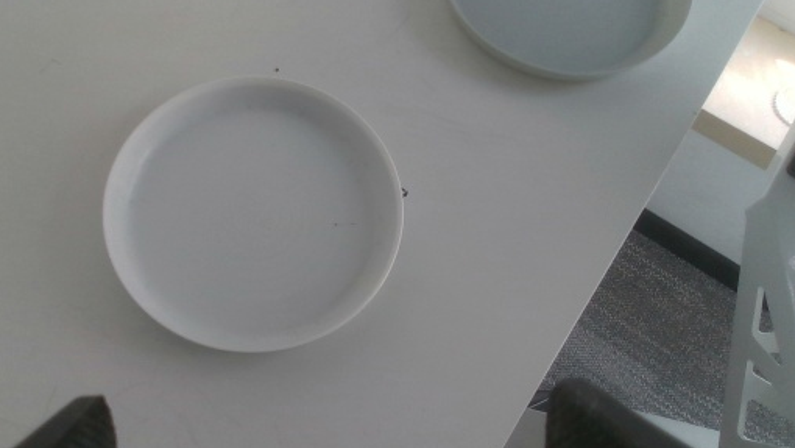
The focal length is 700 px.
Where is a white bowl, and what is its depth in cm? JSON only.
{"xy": [254, 214], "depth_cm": 43.0}
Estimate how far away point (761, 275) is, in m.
0.469
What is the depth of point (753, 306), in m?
0.466
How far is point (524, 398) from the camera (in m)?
0.399
